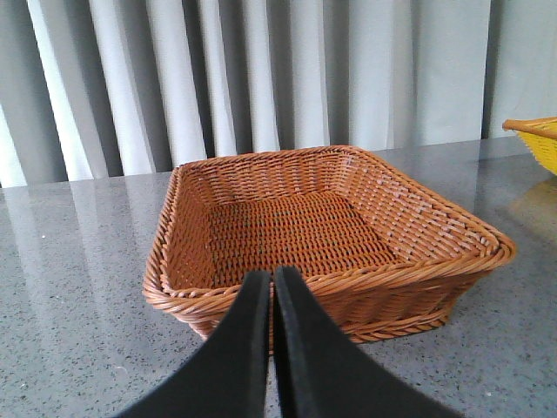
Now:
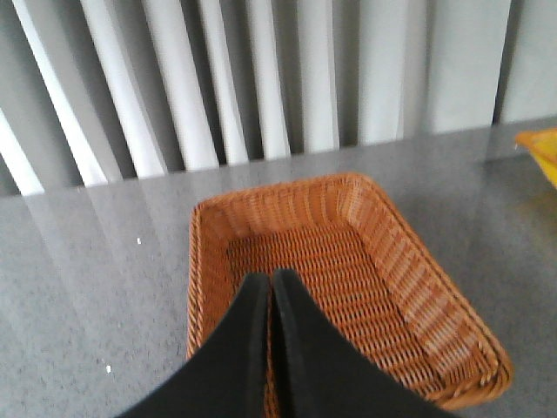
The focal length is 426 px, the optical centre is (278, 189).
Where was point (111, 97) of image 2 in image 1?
[107, 94]
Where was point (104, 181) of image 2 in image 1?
[90, 177]
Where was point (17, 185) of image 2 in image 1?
[1, 180]
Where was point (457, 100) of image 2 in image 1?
[445, 111]
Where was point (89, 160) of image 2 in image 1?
[77, 154]
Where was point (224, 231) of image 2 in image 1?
[206, 195]
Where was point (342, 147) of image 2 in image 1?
hidden
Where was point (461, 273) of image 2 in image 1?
hidden
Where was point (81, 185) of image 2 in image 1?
[65, 181]
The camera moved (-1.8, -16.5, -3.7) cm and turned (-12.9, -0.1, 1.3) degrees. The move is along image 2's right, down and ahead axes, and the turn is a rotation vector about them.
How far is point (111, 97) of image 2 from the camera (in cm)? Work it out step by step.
In image 1: (107, 94)
Lens distortion: small
Corrected for the turn = (107, 94) rotated by (12.9, 0.1, -1.3) degrees = (91, -9)
Shift in y = -9 - 97 = -106 px
Pixels from centre = -9 - 189 = -198 px
Depth = (focal length × move down - pixels from centre × move ahead) / shift = (426 × (-16.5) - (-198) × (-3.7)) / (-106) = (-7029 - 732.6) / (-106) = -7761.6 / (-106) = 73.2 cm
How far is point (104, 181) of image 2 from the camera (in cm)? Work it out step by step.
In image 1: (90, 177)
Lens distortion: small
Corrected for the turn = (90, 177) rotated by (12.9, 0.1, -1.3) degrees = (84, 83)
Shift in y = 83 - 181 = -98 px
Pixels from centre = 83 - 189 = -106 px
Depth = (focal length × move down - pixels from centre × move ahead) / shift = (426 × (-16.5) - (-106) × (-3.7)) / (-98) = (-7029 - 392.2) / (-98) = -7421.2 / (-98) = 75.7 cm
